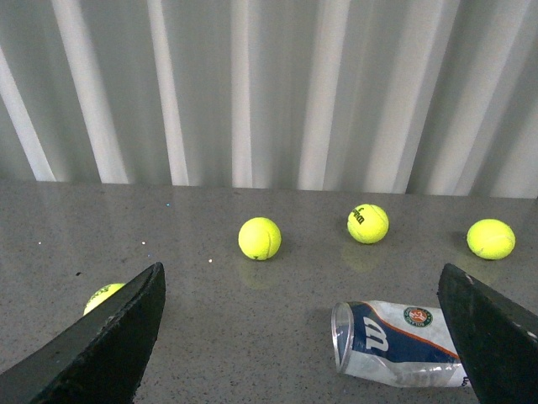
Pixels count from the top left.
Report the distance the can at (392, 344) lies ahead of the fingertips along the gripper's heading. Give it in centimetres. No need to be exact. 14
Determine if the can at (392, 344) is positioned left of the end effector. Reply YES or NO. NO
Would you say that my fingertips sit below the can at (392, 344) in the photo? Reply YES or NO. NO
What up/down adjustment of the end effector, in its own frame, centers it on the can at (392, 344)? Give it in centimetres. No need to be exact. 21 down
